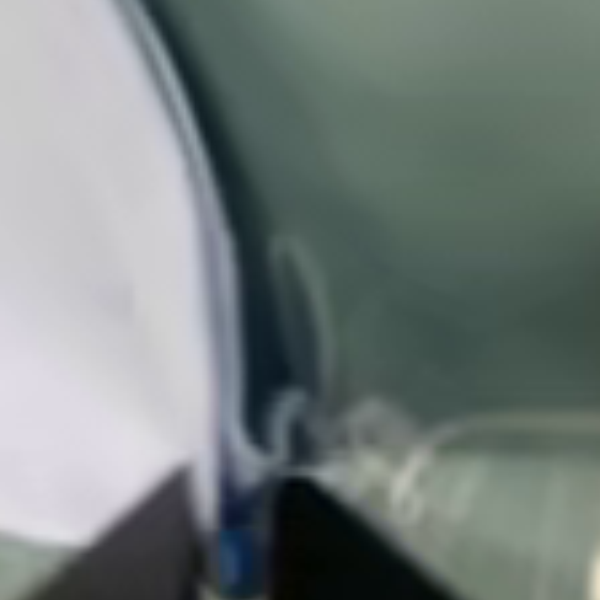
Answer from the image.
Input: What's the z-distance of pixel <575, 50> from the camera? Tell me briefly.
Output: Pixel <575, 50> sits 12 centimetres from the camera.
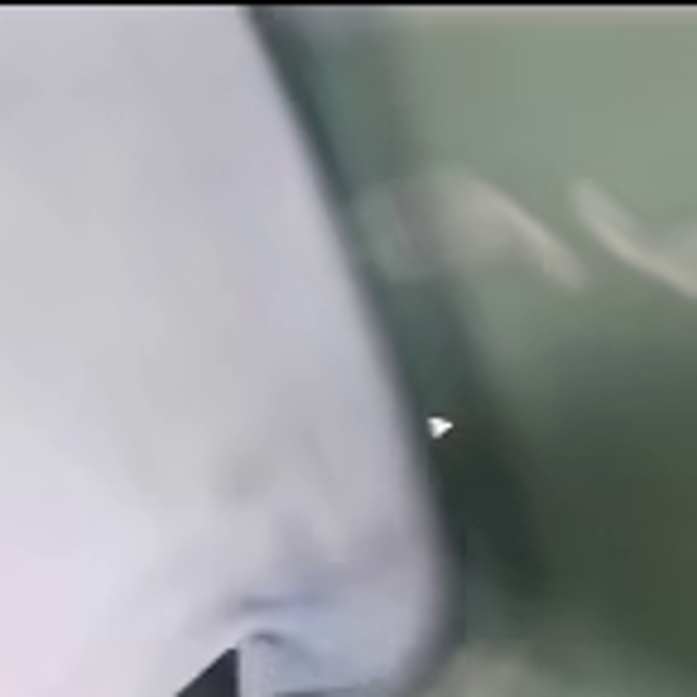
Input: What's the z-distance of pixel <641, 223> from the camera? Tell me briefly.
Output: Pixel <641, 223> sits 11 centimetres from the camera.
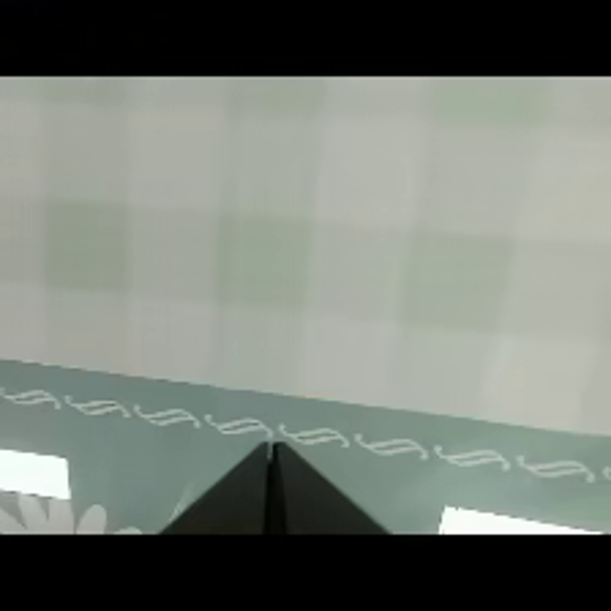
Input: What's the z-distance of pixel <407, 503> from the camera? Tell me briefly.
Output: Pixel <407, 503> sits 30 centimetres from the camera.
